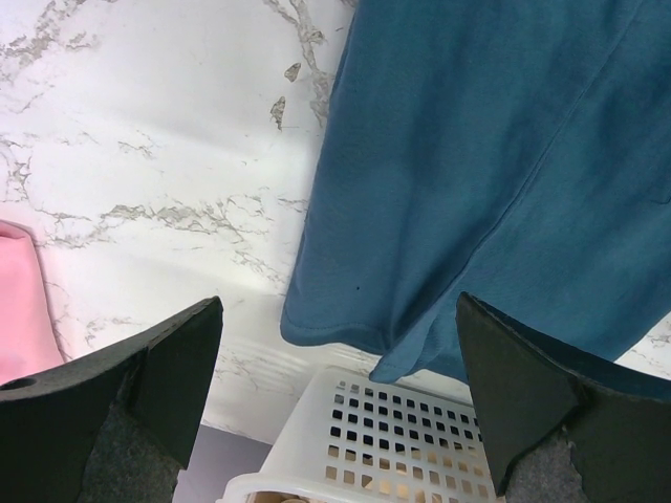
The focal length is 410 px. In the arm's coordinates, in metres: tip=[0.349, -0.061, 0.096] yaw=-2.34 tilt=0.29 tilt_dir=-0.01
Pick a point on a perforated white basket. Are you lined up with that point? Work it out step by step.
Perforated white basket: pixel (360, 440)
Where the gripper would land: (368, 198)
Gap right in the image ≈ 0.008 m
Gap up in the image ≈ -0.142 m
Image right, in the arm's axes = (cos(yaw), sin(yaw)) = (cos(-2.34), sin(-2.34)) = (-0.696, -0.718)
Image up, in the arm's axes = (-sin(yaw), cos(yaw)) = (0.718, -0.696)
Move = gap right × image right + gap up × image up = 0.008 × (-0.696, -0.718) + (-0.142) × (0.718, -0.696) = (-0.108, 0.093) m
Goal = tip + move = (0.349, -0.061) + (-0.108, 0.093) = (0.241, 0.032) m
Length of the move = √((-0.108)² + 0.093²) = 0.143 m
Lined up (within 0.02 m)? 0.143 ≥ 0.02, so no
